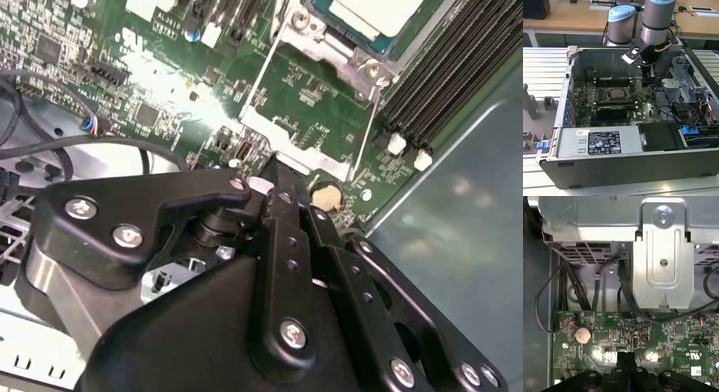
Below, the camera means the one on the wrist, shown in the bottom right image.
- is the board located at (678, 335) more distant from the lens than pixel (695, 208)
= Yes
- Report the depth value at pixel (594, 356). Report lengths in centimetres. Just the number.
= 20.5
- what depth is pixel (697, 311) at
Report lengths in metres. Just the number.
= 0.199
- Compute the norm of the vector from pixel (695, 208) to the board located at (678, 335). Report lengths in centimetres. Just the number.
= 14.5
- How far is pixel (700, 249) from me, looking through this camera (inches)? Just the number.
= 5.9
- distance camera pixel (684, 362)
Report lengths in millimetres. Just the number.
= 208
